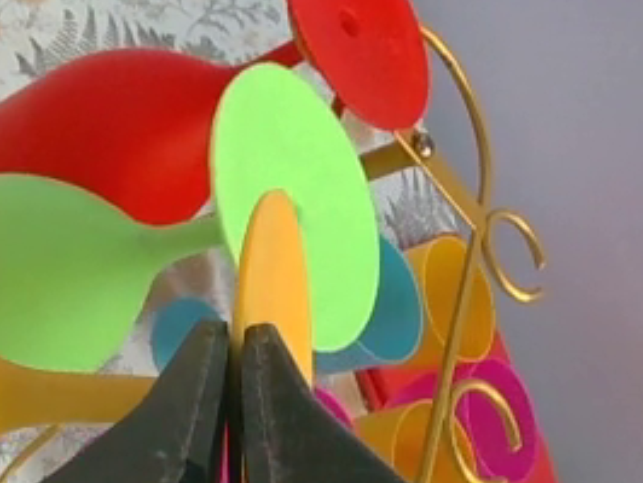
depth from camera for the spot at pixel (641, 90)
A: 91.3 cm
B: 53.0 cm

A

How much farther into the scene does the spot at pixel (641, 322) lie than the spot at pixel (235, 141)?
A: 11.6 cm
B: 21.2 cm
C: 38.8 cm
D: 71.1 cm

D

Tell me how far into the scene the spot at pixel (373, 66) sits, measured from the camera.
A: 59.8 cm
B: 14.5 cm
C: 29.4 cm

C

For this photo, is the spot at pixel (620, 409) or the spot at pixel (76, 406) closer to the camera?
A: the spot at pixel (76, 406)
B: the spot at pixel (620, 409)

A

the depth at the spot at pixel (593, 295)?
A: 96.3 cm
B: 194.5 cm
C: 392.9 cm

A

